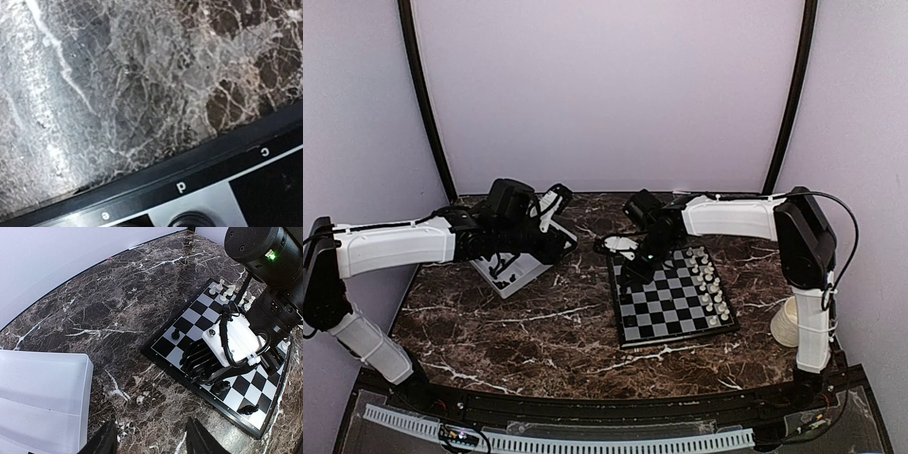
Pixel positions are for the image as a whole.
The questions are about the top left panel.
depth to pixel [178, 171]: 12 centimeters
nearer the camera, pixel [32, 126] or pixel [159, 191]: pixel [159, 191]
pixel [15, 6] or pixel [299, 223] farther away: pixel [15, 6]
